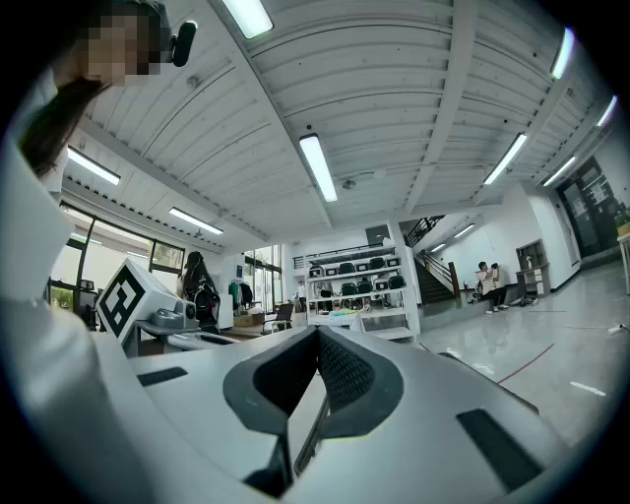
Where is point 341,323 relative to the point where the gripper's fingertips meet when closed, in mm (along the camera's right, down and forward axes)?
(325, 902, 1782)

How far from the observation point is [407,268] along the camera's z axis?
282.9cm

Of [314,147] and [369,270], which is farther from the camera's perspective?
[369,270]

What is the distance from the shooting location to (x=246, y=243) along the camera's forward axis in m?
4.520

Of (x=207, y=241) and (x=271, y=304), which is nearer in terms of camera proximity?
(x=207, y=241)

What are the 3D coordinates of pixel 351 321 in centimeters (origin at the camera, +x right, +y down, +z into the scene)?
(44.2, 88.6, 179.4)

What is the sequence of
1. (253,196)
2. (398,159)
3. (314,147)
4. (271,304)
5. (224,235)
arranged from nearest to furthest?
(314,147) < (398,159) < (253,196) < (224,235) < (271,304)

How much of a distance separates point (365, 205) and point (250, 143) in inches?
103.61

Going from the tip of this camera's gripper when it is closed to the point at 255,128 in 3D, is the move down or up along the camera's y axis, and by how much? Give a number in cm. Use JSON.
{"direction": "up", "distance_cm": 157.0}

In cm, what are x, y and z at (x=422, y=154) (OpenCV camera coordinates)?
(171.9, -161.5, 186.7)

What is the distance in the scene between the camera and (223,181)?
2.157 m

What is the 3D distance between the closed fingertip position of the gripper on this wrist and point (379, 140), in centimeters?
245.8

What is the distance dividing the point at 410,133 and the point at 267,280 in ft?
21.046

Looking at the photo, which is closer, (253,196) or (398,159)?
(398,159)

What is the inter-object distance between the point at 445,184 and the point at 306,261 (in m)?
3.600

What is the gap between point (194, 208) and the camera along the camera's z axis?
2687 mm

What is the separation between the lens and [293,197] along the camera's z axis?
9.234 feet

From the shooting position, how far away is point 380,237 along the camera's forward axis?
653.5cm

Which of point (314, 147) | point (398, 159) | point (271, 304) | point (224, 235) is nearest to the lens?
point (314, 147)

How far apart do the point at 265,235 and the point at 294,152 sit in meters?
2.977

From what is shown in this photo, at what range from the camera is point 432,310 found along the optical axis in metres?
3.318

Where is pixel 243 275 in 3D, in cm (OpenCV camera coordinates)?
(-294.0, 89.4, 553.5)

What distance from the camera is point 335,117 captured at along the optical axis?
55.76 inches

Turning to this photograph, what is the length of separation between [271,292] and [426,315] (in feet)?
18.566

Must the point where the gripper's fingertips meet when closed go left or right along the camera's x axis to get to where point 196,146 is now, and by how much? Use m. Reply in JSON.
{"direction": "left", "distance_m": 1.642}

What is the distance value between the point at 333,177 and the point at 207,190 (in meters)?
2.310

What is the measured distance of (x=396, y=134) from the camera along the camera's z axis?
62.97 inches
